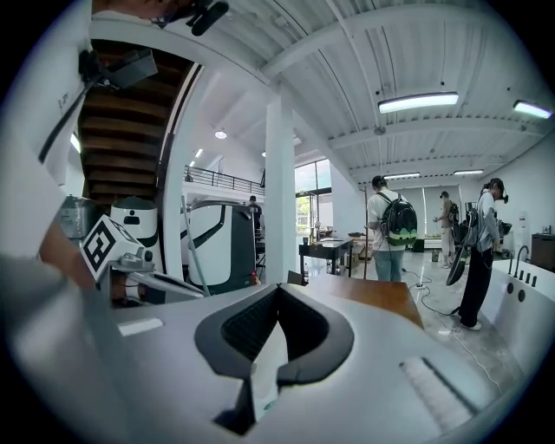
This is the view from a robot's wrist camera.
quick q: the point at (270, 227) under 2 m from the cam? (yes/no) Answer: Yes.
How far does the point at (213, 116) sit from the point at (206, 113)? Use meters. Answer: ~0.306 m.
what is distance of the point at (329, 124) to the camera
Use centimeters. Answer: ~194.2 cm.
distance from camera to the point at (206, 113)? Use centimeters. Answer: ~378.6 cm.
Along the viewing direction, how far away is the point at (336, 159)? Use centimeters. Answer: ~277.9 cm.
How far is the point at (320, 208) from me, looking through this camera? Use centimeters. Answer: ~645.8 cm.
